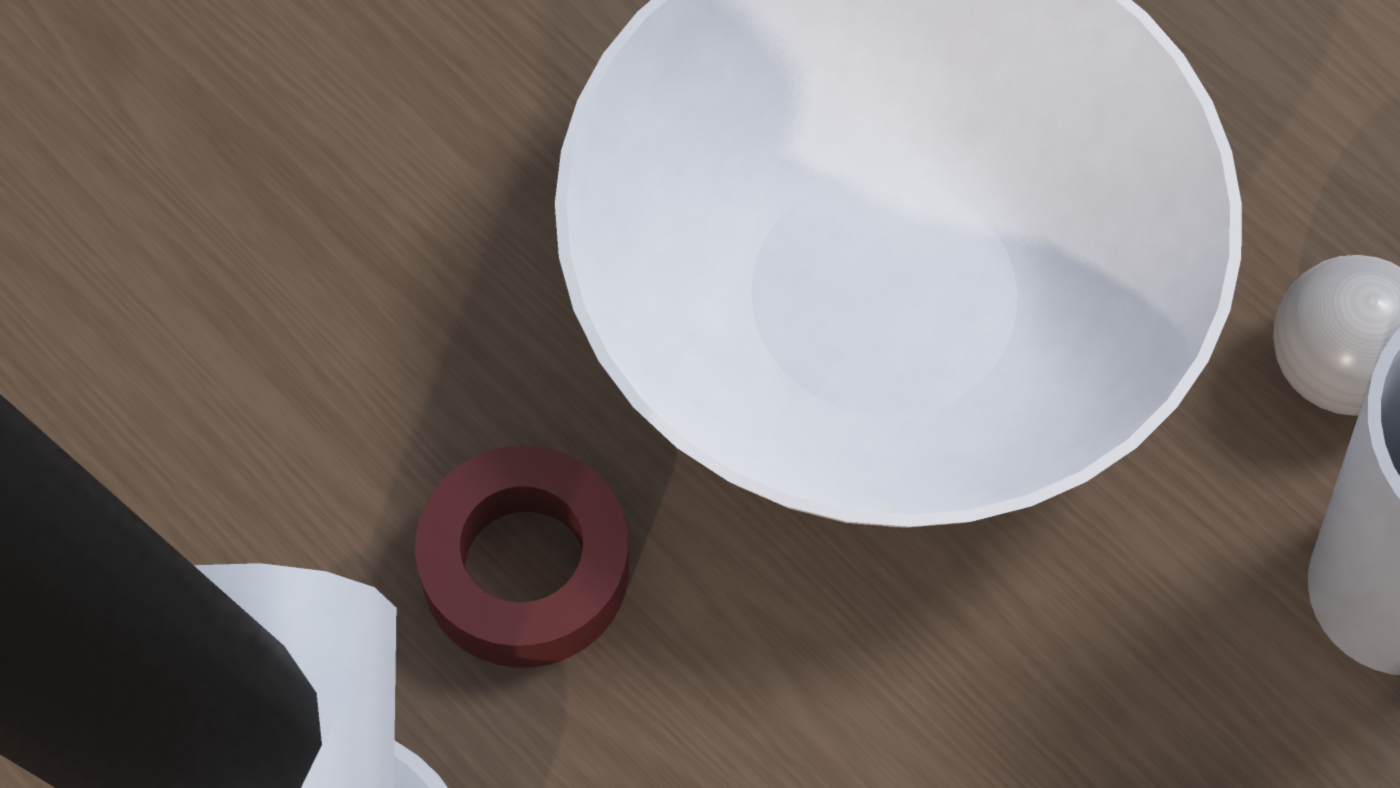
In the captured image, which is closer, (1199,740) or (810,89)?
(1199,740)

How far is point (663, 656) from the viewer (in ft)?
2.351

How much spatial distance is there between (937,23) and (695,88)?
70 mm

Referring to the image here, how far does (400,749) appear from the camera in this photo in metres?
0.673

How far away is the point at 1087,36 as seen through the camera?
741mm

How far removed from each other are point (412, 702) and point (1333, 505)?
0.787ft

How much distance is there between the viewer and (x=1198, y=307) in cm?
70.5

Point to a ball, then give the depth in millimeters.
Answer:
[1337, 329], 711 millimeters

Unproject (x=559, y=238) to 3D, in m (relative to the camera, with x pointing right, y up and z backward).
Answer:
(-0.036, 0.040, -0.699)

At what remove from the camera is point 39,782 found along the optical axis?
703 mm

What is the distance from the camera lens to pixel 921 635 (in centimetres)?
71.9

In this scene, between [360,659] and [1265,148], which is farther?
[1265,148]

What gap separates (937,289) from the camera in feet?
2.474

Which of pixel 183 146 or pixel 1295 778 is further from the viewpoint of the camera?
pixel 183 146

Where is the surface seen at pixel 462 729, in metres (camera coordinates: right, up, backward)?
(-0.062, -0.087, -0.709)

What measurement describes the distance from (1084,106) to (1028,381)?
0.078 metres

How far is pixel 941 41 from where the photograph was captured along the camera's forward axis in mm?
760
